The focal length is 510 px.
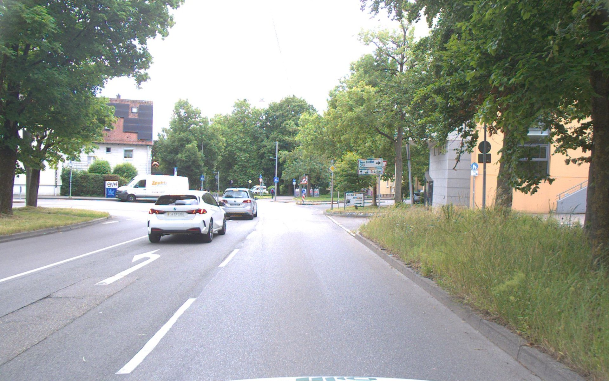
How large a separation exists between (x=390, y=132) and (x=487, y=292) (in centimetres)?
2760

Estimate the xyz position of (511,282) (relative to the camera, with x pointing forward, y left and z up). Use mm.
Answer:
(5432, -2139, -962)

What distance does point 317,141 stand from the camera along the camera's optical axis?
47739 mm

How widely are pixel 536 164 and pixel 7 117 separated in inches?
734

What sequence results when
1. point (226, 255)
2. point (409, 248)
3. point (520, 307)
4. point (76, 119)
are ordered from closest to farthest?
1. point (520, 307)
2. point (409, 248)
3. point (226, 255)
4. point (76, 119)

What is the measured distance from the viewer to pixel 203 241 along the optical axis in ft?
47.4

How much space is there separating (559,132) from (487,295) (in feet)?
18.1

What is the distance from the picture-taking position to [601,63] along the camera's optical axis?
6.23 m

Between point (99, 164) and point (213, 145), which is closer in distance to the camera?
point (99, 164)

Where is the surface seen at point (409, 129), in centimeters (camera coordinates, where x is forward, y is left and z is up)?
(3653, -709, 393)

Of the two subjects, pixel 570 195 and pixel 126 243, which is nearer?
pixel 126 243

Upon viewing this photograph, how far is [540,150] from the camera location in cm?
687

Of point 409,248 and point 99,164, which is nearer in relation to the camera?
point 409,248

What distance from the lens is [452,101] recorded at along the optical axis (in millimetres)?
8349

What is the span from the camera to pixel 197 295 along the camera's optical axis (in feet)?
25.1

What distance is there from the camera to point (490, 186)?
30.1 meters

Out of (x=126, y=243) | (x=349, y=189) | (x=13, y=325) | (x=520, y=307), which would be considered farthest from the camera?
(x=349, y=189)

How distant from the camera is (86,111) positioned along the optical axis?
2170 centimetres

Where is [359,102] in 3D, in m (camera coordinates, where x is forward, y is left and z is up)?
(29.53, -2.87, 4.65)

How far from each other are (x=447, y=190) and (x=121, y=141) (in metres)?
42.9

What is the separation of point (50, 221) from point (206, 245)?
986 cm

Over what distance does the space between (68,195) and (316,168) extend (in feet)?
111

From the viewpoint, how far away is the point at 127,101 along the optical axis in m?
67.1
